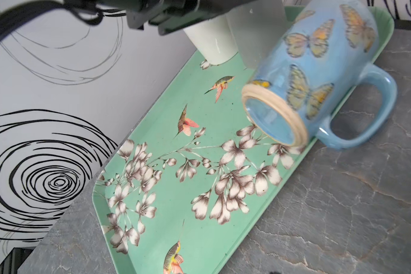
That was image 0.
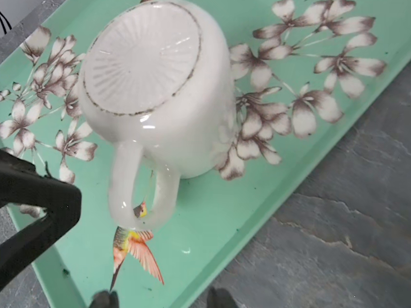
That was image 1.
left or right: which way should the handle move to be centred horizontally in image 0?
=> left
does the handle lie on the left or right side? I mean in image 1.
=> left
